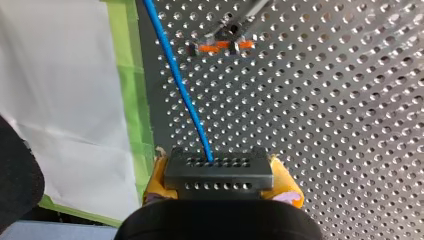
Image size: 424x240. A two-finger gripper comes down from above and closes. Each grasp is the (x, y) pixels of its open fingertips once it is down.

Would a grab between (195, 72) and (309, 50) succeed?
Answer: No

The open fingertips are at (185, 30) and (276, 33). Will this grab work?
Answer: Yes

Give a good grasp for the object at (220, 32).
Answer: [[192, 39], [266, 20]]

